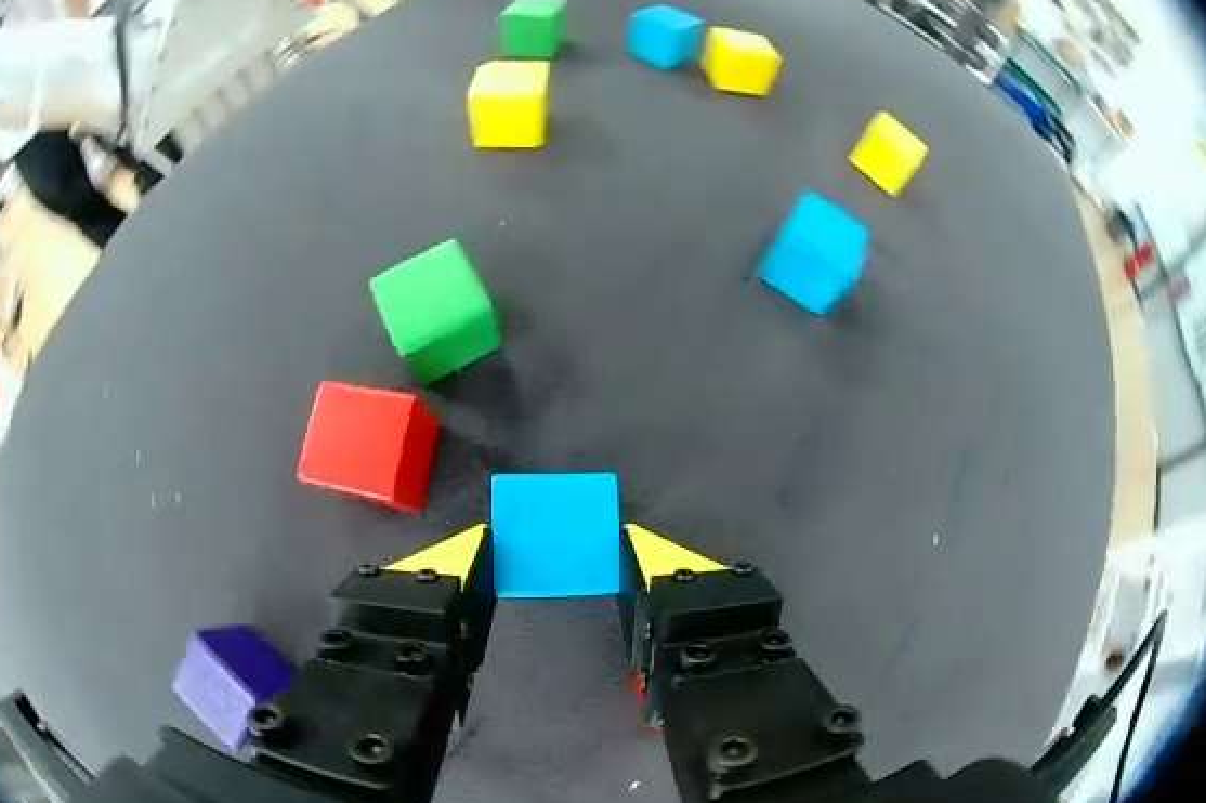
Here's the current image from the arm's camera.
For my lab report, what is the width of the blue cube at x=555, y=522?
[A] 5.2cm
[B] 9.1cm
[C] 1.7cm
[D] 2.9cm
Answer:
[D] 2.9cm
Which is at less depth: the blue cube at x=555, y=522 or the green cube at x=431, y=299?
[A] the blue cube
[B] the green cube
Answer:
[A] the blue cube
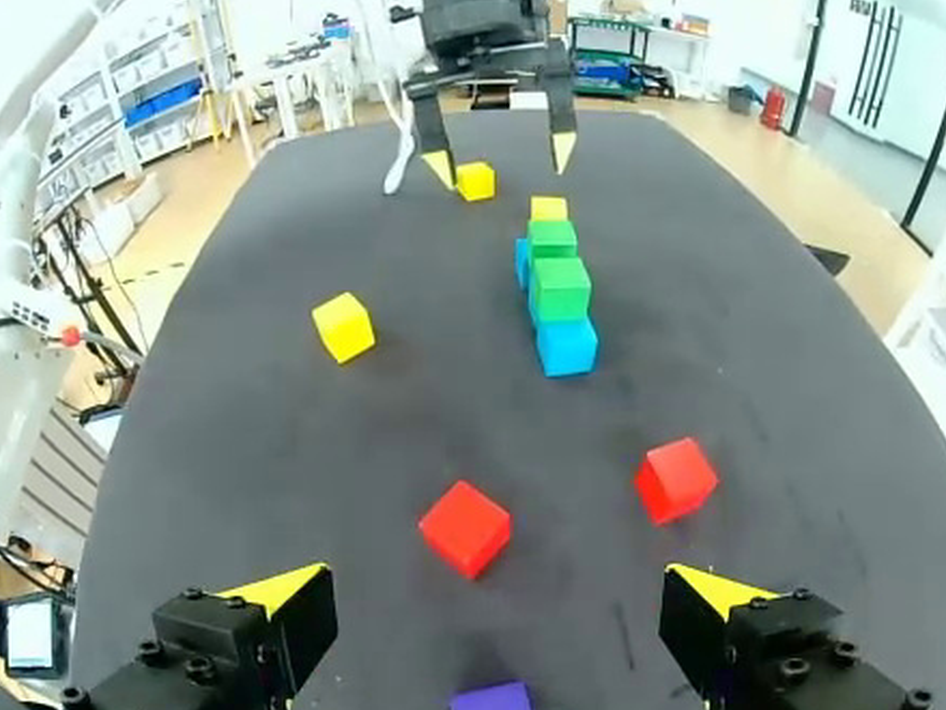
For my lab report, what is the width of the green cube at x=560, y=282?
[A] 1.7cm
[B] 3.4cm
[C] 6.8cm
Answer:
[B] 3.4cm
Which is at less depth: the red cube at x=465, y=526 or the green cube at x=560, y=282?
[A] the green cube
[B] the red cube
Answer:
[B] the red cube
